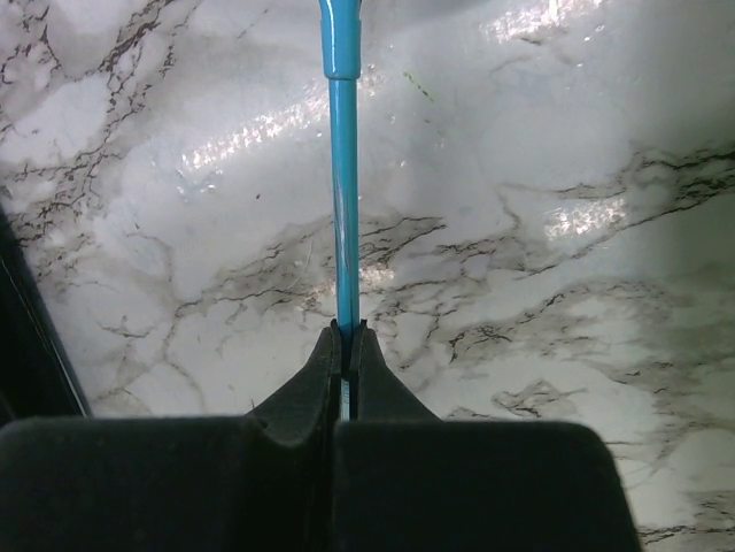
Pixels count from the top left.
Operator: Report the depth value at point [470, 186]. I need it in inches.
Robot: 6 in
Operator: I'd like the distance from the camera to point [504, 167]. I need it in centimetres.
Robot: 15 cm
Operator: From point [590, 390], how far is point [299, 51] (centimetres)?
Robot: 17 cm
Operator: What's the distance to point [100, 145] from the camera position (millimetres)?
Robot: 191 mm
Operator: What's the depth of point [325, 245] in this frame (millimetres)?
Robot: 183 mm
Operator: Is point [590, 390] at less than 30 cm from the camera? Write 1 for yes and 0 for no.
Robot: 1
